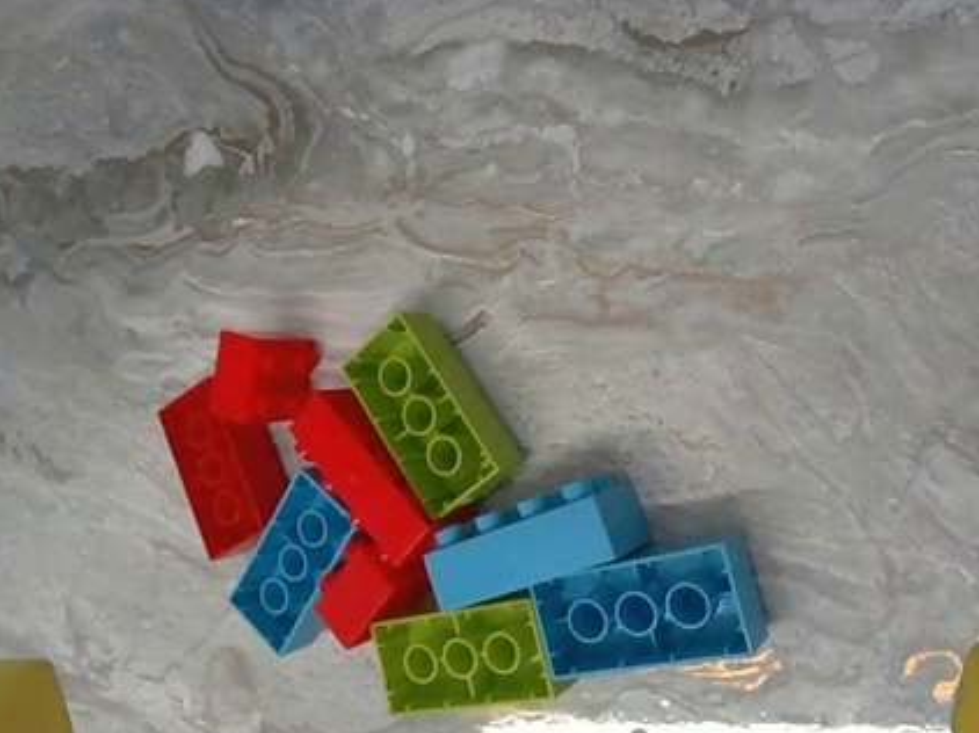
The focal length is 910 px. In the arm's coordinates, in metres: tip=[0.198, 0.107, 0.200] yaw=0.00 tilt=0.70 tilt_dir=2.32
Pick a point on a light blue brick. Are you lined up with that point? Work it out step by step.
Light blue brick: pixel (583, 525)
Spot straight below the gripper: (839, 497)
Error right in the picture ≈ -0.065 m
Error up in the picture ≈ -0.007 m
Picture right, in the arm's axes = (cos(yaw), sin(yaw)) = (cos(0.00), sin(0.00)) = (1.000, 0.000)
Picture up, in the arm's axes = (-sin(yaw), cos(yaw)) = (0.000, 1.000)
Move = error right × picture right + error up × picture up = -0.065 × (1.000, 0.000) + (-0.007) × (0.000, 1.000) = (-0.065, -0.007) m
New position = tip + move = (0.198, 0.107) + (-0.065, -0.007) = (0.133, 0.100) m
Length of the move = √((-0.065)² + (-0.007)²) = 0.065 m
Lined up (within 0.02 m)? 0.065 ≥ 0.02, so no
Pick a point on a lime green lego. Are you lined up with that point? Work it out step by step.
Lime green lego: pixel (439, 425)
Spot straight below the gripper: (839, 497)
Error right in the picture ≈ -0.122 m
Error up in the picture ≈ 0.021 m
Picture right, in the arm's axes = (cos(yaw), sin(yaw)) = (cos(0.00), sin(0.00)) = (1.000, 0.000)
Picture up, in the arm's axes = (-sin(yaw), cos(yaw)) = (0.000, 1.000)
Move = error right × picture right + error up × picture up = -0.122 × (1.000, 0.000) + 0.021 × (0.000, 1.000) = (-0.122, 0.021) m
New position = tip + move = (0.198, 0.107) + (-0.122, 0.021) = (0.076, 0.128) m
Length of the move = √((-0.122)² + 0.021²) = 0.124 m
Lined up (within 0.02 m)? 0.124 ≥ 0.02, so no
